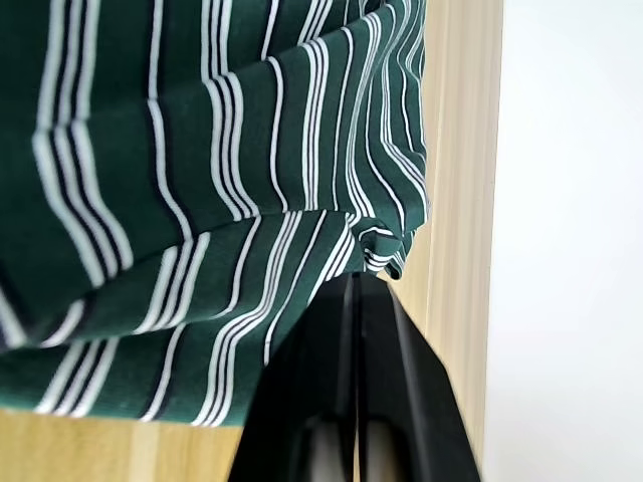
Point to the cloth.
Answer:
[352, 252]

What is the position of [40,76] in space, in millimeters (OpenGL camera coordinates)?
(-62, 39, -64)

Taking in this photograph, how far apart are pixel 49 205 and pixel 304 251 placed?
0.276 ft

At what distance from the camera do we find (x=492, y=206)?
63.1 centimetres

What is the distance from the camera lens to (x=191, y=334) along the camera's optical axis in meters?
0.095

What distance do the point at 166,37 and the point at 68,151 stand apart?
0.042 m

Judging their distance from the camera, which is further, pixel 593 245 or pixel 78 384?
pixel 593 245

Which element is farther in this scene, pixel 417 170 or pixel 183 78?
pixel 417 170

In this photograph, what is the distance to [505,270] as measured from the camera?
2.015 ft

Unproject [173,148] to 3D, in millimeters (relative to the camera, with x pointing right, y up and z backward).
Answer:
(-40, 28, -79)

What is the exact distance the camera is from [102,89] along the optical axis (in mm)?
73

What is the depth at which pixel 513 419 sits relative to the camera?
584mm

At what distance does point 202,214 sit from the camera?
0.086 meters

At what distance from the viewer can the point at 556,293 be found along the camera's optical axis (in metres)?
0.570

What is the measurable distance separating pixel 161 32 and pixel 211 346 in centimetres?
9.1

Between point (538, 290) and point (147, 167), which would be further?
point (538, 290)

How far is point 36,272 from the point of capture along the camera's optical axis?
61 mm

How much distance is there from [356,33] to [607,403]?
2.325 ft
